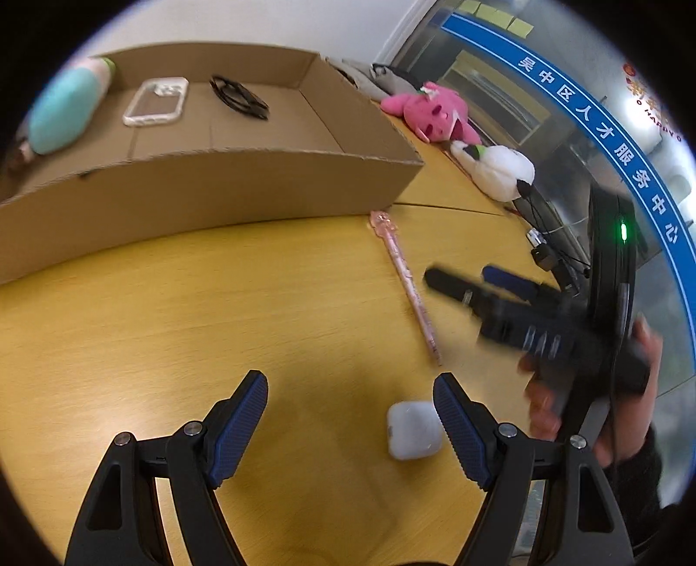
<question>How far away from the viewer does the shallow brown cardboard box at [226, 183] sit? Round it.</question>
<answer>6 inches</answer>
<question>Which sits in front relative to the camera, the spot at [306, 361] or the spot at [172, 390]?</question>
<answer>The spot at [172, 390]</answer>
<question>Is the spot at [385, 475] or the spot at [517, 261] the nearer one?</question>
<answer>The spot at [385, 475]</answer>
